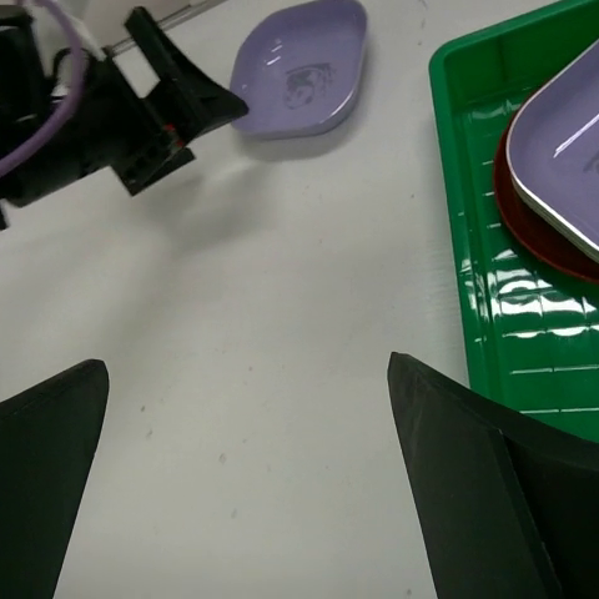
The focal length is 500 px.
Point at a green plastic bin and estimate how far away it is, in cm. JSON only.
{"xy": [565, 350], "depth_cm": 32.4}
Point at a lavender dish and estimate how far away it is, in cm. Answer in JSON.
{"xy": [296, 74], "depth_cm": 50.5}
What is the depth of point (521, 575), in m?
0.074
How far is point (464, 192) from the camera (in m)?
0.336
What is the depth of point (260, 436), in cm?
42.2
